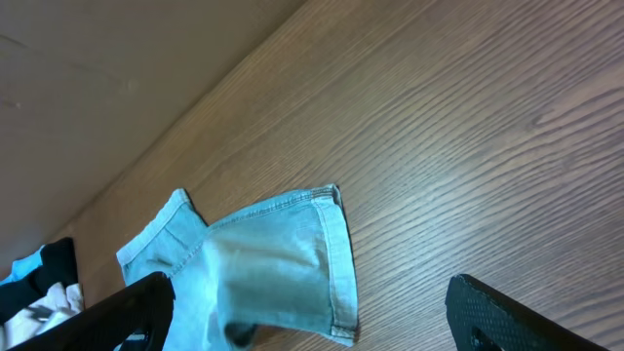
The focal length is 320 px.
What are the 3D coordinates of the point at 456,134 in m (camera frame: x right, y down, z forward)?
(0.174, -0.047, 0.371)

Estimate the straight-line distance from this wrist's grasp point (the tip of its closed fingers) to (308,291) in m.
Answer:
0.347

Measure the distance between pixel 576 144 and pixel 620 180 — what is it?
1.85 inches

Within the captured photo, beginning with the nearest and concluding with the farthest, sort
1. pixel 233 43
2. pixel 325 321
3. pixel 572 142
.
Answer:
pixel 572 142 → pixel 325 321 → pixel 233 43

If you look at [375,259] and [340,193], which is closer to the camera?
[375,259]

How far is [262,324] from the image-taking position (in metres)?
0.442

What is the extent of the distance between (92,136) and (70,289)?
352 millimetres

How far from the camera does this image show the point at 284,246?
1.484ft

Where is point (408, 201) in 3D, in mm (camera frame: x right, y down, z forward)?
(119, 33, 382)

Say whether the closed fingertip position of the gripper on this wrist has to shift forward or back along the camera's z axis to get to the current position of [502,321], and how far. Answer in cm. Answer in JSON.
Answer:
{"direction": "back", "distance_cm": 2.6}

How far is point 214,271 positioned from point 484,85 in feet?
1.510

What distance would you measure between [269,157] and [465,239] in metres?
0.297

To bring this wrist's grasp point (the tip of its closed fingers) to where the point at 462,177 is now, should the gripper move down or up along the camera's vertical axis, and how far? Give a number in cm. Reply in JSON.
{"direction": "up", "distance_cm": 3.0}

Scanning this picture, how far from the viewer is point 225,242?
1.659ft

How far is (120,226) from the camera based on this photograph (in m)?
0.655

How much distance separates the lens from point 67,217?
745 mm

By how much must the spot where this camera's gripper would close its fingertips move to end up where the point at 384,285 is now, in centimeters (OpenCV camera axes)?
(9.0, 9.7, 28.0)

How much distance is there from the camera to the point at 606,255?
0.285 m

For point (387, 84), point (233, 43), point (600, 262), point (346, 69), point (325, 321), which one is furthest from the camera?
point (233, 43)

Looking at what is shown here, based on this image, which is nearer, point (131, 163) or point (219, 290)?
point (219, 290)

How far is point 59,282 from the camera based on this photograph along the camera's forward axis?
684mm

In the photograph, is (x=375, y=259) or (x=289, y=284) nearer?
(x=375, y=259)

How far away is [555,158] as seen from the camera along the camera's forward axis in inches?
12.57

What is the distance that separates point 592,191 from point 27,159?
0.799 metres

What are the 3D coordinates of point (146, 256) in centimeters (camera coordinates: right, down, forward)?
(-30.7, 15.7, 59.5)

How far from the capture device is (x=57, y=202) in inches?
26.69

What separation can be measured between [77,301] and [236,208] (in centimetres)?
44.5
